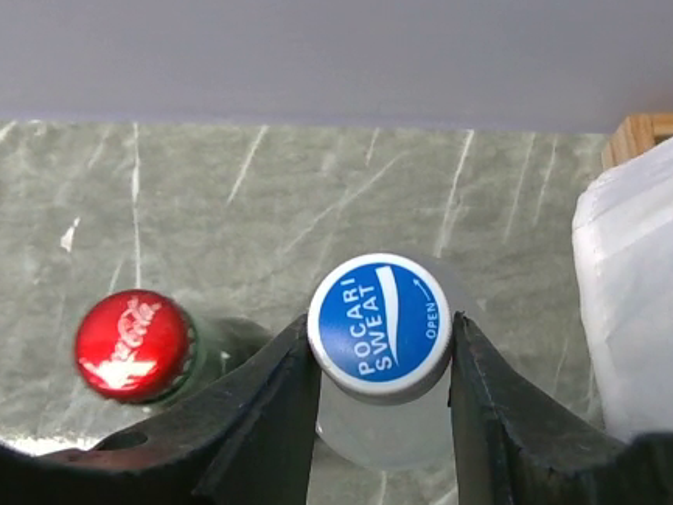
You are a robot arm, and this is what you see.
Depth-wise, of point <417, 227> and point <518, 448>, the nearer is point <518, 448>.
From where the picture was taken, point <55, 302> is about 414 millimetres away.
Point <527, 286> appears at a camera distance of 400 millimetres.
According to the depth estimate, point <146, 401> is 154 millimetres from the camera.
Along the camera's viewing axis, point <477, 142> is 437 millimetres out.
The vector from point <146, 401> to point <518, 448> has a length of 108 millimetres.
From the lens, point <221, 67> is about 401 millimetres away.
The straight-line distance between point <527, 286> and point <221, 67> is 246 millimetres.
